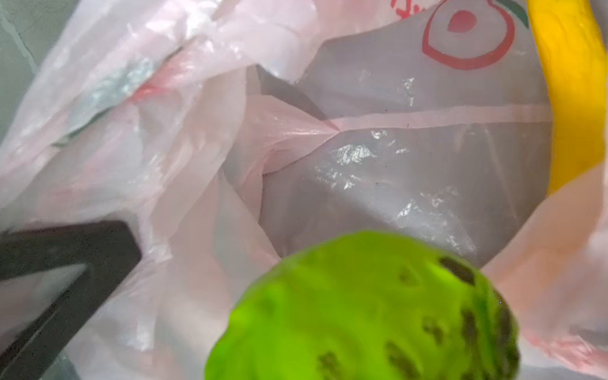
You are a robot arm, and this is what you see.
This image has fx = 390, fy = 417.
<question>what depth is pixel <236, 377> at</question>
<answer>70 mm or so.</answer>
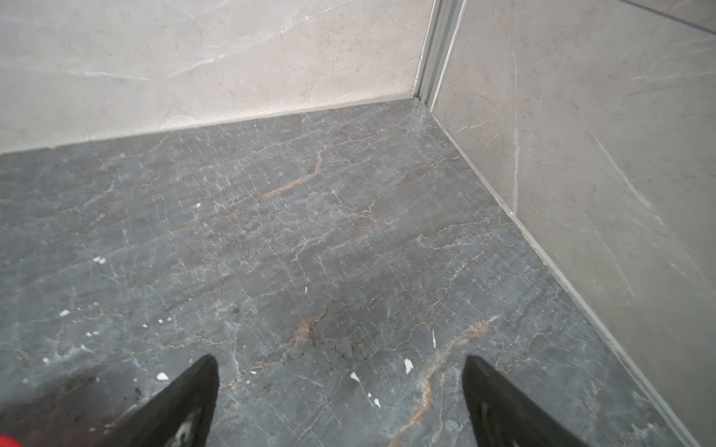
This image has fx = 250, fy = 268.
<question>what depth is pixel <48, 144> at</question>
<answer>378 mm or so.</answer>
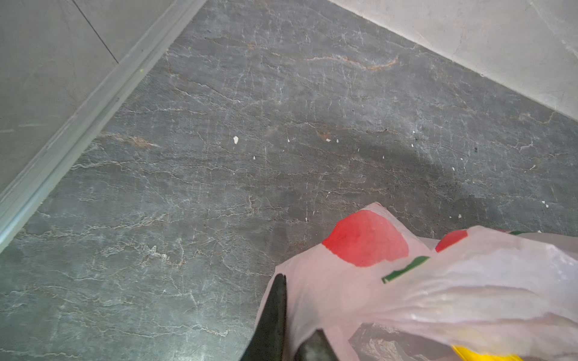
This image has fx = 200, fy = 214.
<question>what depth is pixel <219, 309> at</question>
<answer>210 mm or so.</answer>
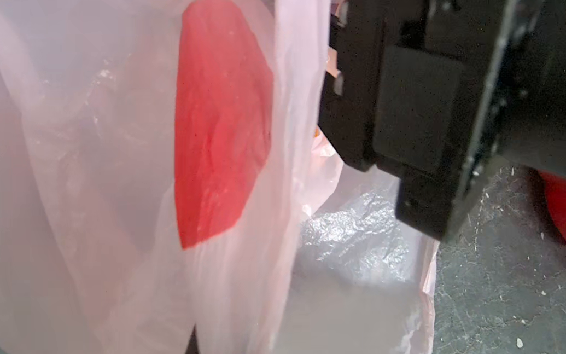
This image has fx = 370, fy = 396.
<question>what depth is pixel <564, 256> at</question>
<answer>415 mm or so.</answer>
